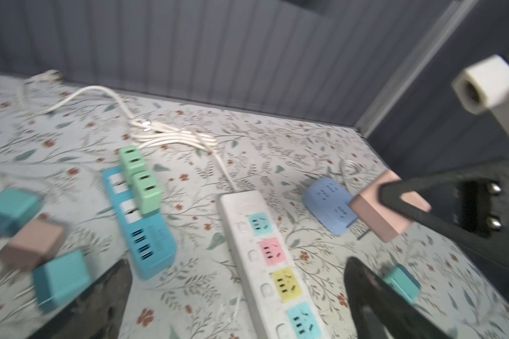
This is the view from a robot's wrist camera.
In the camera view, which side of the pale blue rounded socket block at pixel [328, 204], right or left, faces away from the gripper?
(A) left
(B) right
-> B
If you set aside whichever of the pale blue rounded socket block at pixel [328, 204] and the pink plug at pixel [384, 218] is farther from the camera, is the pink plug at pixel [384, 218] what remains?
(A) yes
(B) no
-> A
To focus on the pink plug at pixel [384, 218] instead of the pale blue rounded socket block at pixel [328, 204], should a photographer set the lens farther or nearer?
(A) farther
(B) nearer
-> B
Suppose I mirror this picture across its horizontal axis. Would the pink plug at pixel [384, 218] then appear on the left or right?
(A) left
(B) right
-> B
If the pink plug at pixel [384, 218] were removed, would the number of items to the left of the gripper, from the camera's view, go down?
(A) yes
(B) no
-> B
To tap the pale blue rounded socket block at pixel [328, 204] on the edge farthest from the gripper, which edge should the gripper aim for, left or right as seen by the camera?
(A) right
(B) left
-> A
